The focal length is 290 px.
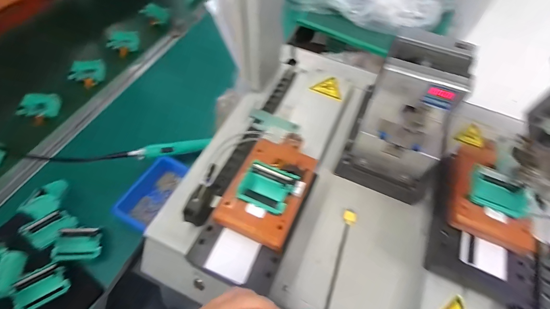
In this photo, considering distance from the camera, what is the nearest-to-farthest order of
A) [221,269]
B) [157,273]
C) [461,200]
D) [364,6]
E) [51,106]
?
[221,269]
[461,200]
[157,273]
[51,106]
[364,6]

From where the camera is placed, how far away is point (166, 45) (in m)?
0.917

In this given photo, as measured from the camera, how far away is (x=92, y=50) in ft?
3.619

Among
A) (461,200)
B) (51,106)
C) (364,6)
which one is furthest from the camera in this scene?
(364,6)

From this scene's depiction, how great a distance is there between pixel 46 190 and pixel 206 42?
2.014 ft

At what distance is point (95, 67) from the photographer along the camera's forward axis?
2.581 ft

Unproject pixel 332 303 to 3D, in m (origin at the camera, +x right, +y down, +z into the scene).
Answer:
(0.082, 0.213, 0.411)

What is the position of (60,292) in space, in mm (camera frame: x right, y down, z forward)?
(-354, 228, 477)

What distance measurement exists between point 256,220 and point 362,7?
0.926 m

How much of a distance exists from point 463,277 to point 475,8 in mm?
1198

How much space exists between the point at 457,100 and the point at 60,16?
4.047ft

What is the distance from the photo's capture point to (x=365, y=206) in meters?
0.512

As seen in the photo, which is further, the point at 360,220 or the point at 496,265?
the point at 360,220

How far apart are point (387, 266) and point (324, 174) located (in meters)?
0.181

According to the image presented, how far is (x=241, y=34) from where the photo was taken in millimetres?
523

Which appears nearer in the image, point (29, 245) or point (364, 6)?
point (29, 245)

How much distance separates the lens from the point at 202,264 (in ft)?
1.215

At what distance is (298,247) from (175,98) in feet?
2.281

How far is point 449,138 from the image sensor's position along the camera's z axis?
57.2 cm

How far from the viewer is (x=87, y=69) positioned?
786 mm

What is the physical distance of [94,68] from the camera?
0.787 meters

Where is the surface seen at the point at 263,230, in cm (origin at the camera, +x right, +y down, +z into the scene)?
(-1.5, 9.9, 37.2)
